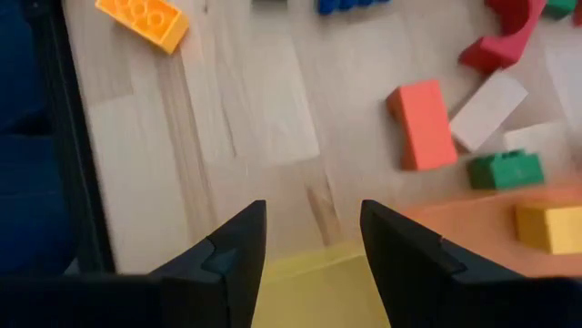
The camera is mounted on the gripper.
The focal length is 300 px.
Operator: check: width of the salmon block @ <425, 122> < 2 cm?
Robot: No.
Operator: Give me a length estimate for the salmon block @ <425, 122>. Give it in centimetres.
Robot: 6.1 cm.
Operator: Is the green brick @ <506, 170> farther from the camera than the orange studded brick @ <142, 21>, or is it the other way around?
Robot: The orange studded brick, I'd say.
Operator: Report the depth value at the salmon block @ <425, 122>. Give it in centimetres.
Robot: Somewhere near 20.6 cm.
